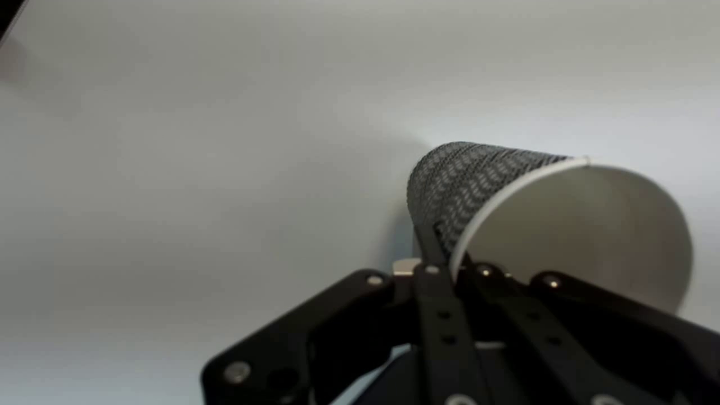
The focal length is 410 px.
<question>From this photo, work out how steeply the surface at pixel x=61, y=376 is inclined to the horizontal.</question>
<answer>about 0°</answer>
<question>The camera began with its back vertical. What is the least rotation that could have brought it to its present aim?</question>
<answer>about 78°</answer>
